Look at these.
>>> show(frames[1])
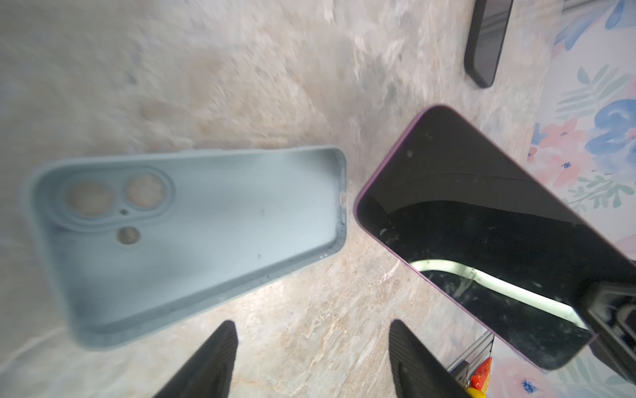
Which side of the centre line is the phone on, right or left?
Right
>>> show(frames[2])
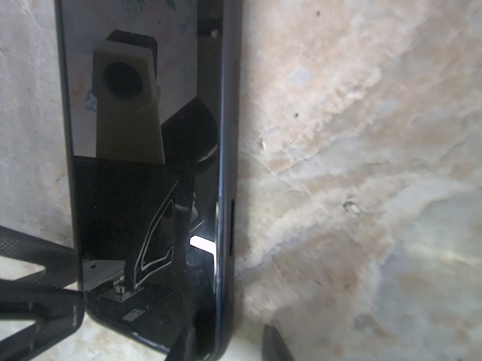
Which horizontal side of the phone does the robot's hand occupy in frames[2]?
Right
